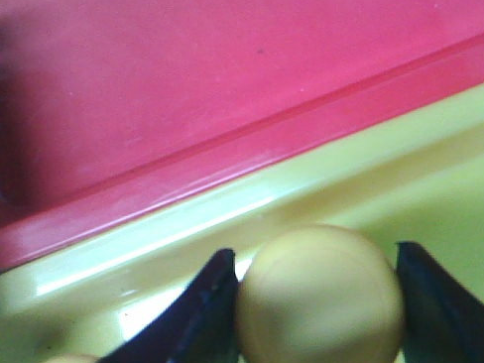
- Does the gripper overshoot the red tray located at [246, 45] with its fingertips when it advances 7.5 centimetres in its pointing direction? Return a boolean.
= false
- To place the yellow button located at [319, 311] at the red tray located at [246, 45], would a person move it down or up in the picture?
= up
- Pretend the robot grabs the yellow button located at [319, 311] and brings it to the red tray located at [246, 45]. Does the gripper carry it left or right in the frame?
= left
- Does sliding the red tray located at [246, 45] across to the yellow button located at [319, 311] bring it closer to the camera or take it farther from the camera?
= closer
